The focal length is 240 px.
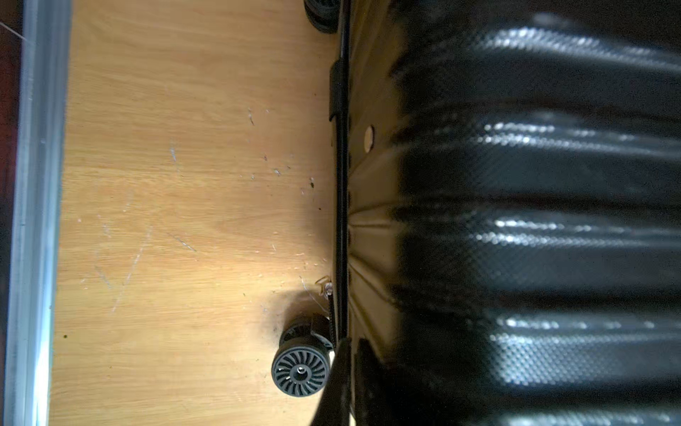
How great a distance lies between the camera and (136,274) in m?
0.232

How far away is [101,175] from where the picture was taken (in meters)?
0.231

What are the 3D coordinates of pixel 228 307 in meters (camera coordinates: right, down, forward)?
(-0.116, 0.091, 0.242)

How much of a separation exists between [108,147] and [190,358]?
0.689ft

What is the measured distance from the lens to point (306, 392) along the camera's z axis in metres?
0.207

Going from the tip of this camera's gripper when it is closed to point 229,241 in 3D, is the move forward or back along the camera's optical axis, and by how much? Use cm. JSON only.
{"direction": "forward", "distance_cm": 14.9}

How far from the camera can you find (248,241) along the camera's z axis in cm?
24.7

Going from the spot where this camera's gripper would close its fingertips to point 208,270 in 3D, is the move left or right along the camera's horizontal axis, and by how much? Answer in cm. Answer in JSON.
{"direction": "left", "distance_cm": 13.7}

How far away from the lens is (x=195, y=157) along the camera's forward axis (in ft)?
0.796

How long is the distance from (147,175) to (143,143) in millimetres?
30

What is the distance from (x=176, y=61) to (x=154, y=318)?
0.243m

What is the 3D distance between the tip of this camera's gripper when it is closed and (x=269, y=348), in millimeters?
188

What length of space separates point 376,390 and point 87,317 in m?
0.300

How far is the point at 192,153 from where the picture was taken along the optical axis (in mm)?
242

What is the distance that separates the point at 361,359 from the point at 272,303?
19.6cm

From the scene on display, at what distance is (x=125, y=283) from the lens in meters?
0.230

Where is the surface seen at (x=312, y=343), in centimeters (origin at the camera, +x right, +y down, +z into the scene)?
(-2.7, 10.8, 21.1)

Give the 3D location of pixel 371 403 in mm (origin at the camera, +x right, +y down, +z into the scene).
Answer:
(8, 51, 68)

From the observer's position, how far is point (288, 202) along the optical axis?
0.253 meters

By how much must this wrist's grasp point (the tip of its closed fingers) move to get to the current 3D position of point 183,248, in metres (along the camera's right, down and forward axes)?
(-0.160, -0.017, 0.143)

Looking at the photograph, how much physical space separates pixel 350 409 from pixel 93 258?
0.289 metres

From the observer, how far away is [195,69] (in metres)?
0.246
